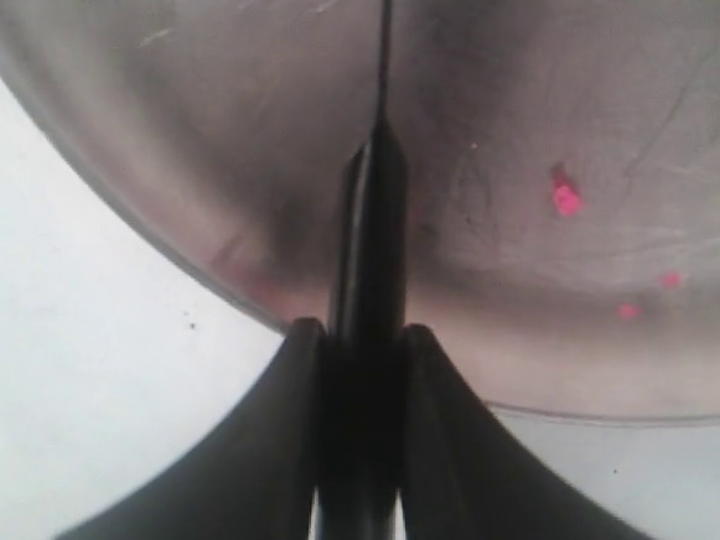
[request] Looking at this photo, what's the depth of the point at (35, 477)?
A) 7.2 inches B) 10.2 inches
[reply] A
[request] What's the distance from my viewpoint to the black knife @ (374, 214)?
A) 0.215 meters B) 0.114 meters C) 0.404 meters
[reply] B
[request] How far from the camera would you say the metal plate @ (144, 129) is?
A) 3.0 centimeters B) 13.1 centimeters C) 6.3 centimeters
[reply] B
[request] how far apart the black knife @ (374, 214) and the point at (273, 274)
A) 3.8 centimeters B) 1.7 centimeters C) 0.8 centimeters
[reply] A
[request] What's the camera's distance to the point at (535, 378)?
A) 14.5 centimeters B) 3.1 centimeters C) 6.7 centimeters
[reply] A
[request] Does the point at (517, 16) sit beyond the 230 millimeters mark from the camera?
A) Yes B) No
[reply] B
